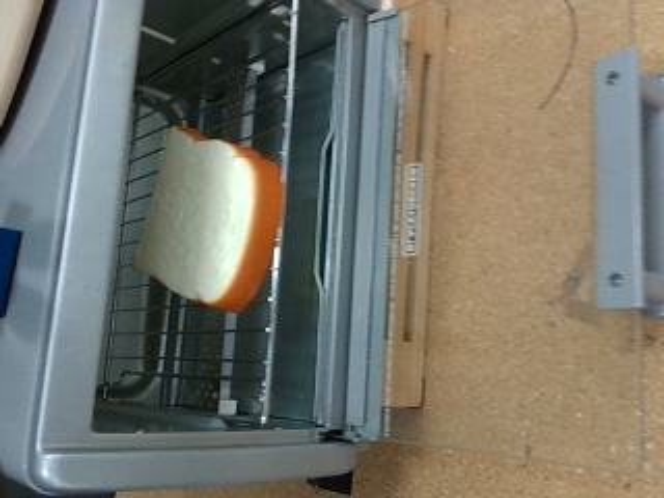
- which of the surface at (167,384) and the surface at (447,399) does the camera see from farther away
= surface at (167,384)
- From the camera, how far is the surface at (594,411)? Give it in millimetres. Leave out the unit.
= 359
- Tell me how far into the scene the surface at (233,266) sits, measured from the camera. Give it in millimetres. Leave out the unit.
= 367
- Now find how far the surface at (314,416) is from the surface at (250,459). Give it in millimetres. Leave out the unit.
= 58
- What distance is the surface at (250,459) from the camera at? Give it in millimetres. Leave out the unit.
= 345
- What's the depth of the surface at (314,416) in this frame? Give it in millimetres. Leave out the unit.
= 392
